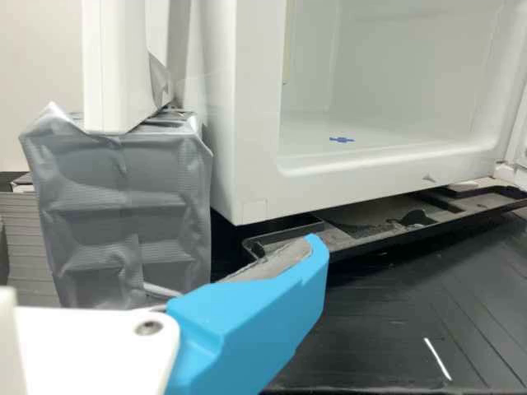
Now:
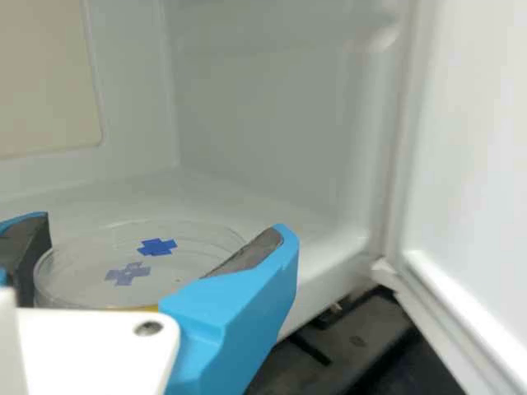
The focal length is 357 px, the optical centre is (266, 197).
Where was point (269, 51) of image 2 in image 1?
[433, 16]
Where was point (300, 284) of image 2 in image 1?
[451, 156]
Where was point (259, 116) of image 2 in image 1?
[415, 64]
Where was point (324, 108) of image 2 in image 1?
[475, 52]
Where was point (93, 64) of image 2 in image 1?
[288, 27]
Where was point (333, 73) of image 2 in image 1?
[486, 28]
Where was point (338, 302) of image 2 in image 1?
[466, 188]
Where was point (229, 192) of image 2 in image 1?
[377, 123]
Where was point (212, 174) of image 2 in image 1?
[358, 114]
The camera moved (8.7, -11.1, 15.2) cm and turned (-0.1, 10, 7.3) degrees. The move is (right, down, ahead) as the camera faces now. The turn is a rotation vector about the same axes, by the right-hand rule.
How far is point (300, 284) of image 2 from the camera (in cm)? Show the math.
In image 1: (451, 156)
Lens distortion: small
Without the rotation = (451, 156) rotated by (0.1, -10, -7.3) degrees = (372, 140)
Disparity in y = 140 - 284 = -144 px
Pixels from centre = 140 - 197 = -57 px
Depth = (focal length * move down - pixels from centre * move ahead) / disparity = (357 * (-11.1) - (-57) * 15.2) / (-144) = (-3962.7 - (-866.4)) / (-144) = -3096.3 / (-144) = 21.5 cm
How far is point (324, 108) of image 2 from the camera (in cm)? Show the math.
In image 1: (475, 52)
Lens distortion: small
Without the rotation = (475, 52) rotated by (0.1, -10, -7.3) degrees = (381, 43)
Disparity in y = 43 - 108 = -65 px
Pixels from centre = 43 - 197 = -154 px
Depth = (focal length * move down - pixels from centre * move ahead) / disparity = (357 * (-11.1) - (-154) * 15.2) / (-65) = (-3962.7 - (-2340.8)) / (-65) = -1621.9 / (-65) = 25.0 cm
